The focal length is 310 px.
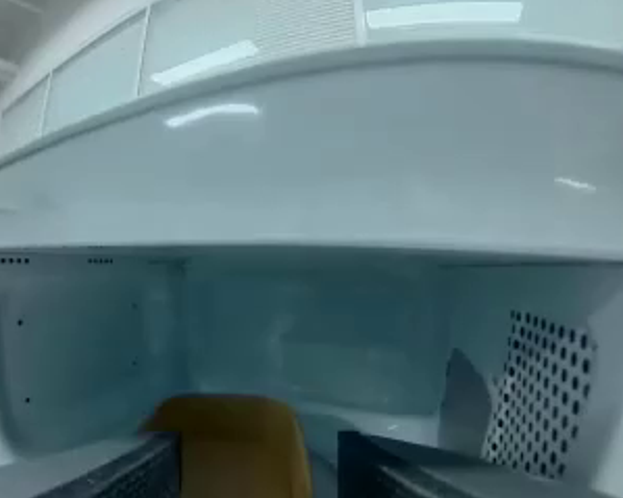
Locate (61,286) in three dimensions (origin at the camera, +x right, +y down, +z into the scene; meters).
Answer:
(-0.198, 0.027, 0.202)

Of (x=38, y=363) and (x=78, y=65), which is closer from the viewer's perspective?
(x=38, y=363)

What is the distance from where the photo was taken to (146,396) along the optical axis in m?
0.295

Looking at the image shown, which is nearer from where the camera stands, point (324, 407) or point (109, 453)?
point (109, 453)

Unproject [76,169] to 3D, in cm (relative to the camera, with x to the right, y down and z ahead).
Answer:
(-6.3, -2.3, 7.0)

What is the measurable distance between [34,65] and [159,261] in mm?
3026

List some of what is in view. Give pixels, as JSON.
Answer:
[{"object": "perforated vent panel", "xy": [546, 384]}]

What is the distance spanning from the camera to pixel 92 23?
156.2 centimetres

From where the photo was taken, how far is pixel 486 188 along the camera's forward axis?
0.046 meters

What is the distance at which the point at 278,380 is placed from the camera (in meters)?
0.336

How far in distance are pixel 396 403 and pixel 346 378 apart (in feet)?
0.189

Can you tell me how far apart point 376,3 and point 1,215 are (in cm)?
131.2

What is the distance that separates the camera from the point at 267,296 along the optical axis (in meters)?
0.343

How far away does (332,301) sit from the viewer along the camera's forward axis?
1.066 feet

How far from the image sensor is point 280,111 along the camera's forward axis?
55 millimetres

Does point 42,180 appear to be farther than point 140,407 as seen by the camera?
No

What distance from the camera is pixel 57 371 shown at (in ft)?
0.632

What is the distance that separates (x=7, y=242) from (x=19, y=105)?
3189 mm
